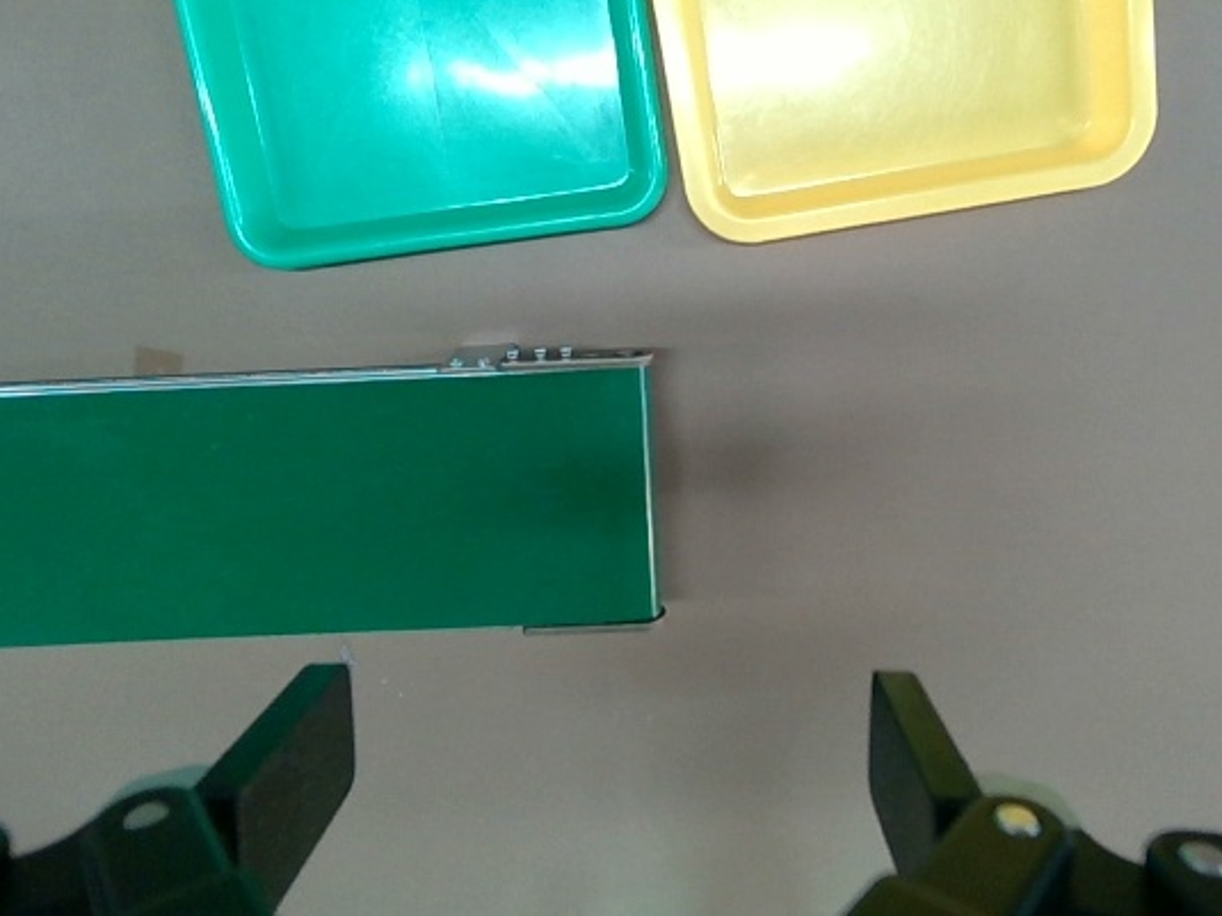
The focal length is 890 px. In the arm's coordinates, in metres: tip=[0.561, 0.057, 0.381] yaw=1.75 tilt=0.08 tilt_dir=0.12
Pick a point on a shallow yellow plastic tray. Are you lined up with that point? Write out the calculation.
Shallow yellow plastic tray: at (903, 3)
Spot straight below the gripper: (655, 348)
Gap right in the image ≈ 0.143 m
Gap up in the image ≈ 0.197 m
Image right, in the arm's axes = (cos(yaw), sin(yaw)) = (cos(1.75), sin(1.75)) = (-0.178, 0.984)
Image up, in the arm's axes = (-sin(yaw), cos(yaw)) = (-0.984, -0.178)
Move = gap right · image right + gap up · image up = 0.143 · (-0.178, 0.984) + 0.197 · (-0.984, -0.178) = (-0.219, 0.106) m
Target = tip + move = (0.561, 0.057) + (-0.219, 0.106) = (0.342, 0.163) m
Distance to move = √((-0.219)² + 0.106²) = 0.243 m
Lined up (within 0.02 m)? 0.243 ≥ 0.02, so no
